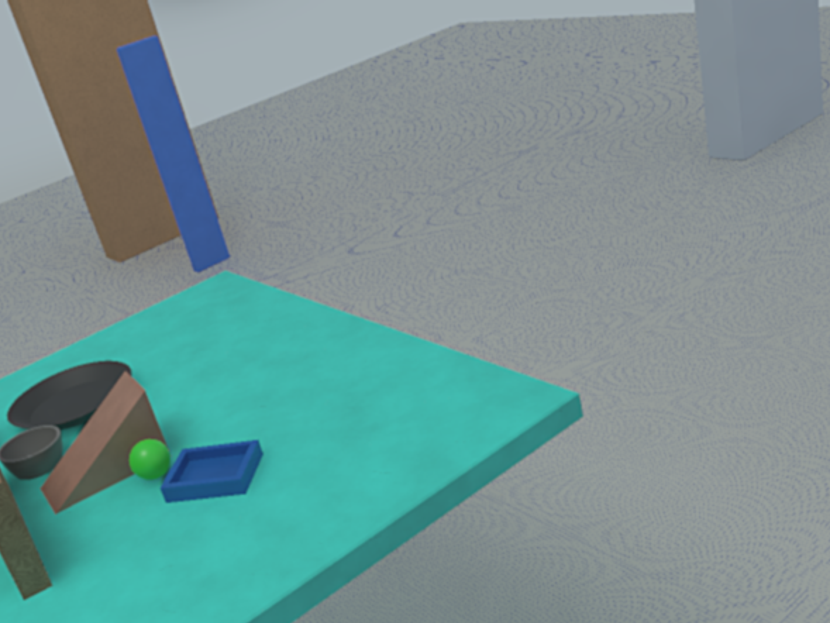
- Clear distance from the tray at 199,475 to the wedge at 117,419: 0.030 m
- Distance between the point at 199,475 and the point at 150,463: 0.050 m
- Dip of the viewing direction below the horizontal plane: 24°
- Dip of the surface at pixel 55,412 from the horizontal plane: 0°
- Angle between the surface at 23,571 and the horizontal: 90°
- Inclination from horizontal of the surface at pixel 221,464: 1°
